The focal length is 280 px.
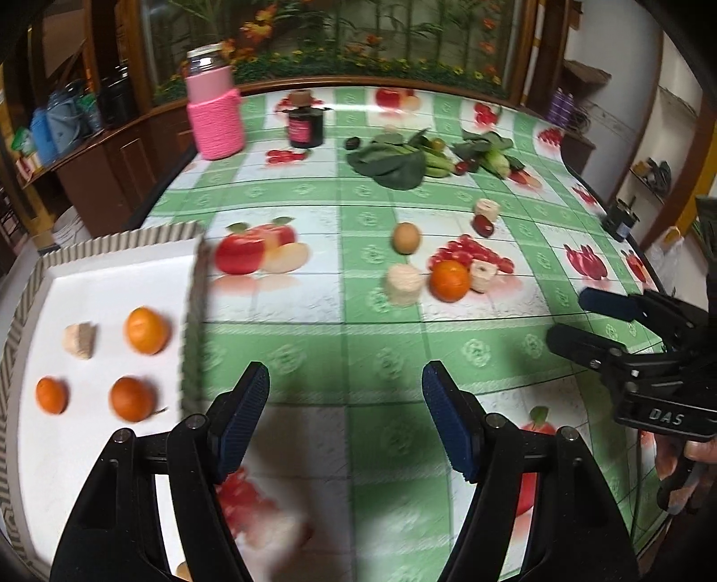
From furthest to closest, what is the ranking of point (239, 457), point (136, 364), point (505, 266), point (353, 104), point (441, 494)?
1. point (353, 104)
2. point (505, 266)
3. point (136, 364)
4. point (441, 494)
5. point (239, 457)

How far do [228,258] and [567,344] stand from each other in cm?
26.2

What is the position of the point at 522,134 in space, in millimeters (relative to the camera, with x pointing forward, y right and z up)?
(445, 393, 354)

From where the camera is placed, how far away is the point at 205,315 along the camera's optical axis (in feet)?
0.637

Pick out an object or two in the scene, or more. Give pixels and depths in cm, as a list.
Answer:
- brown egg-like fruit (407, 237): 22.4 cm
- green-checked tablecloth (403, 349): 18.4 cm
- loose orange (449, 280): 19.3 cm
- striped tray (112, 278): 19.6 cm

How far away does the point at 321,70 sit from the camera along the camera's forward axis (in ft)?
2.950

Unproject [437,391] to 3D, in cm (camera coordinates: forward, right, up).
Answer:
(9.6, 3.5, -3.7)

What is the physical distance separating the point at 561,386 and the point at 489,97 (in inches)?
55.65

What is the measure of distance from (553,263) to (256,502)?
1.135 feet

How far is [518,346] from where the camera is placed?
185 millimetres

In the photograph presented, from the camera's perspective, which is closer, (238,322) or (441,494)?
(441,494)

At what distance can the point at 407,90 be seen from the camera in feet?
1.360

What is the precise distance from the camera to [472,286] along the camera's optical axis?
20.9 centimetres

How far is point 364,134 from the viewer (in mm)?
411

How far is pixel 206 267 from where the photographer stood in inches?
8.53

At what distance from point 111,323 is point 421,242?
27.8cm

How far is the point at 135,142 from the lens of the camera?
0.853 m

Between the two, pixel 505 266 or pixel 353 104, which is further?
pixel 353 104
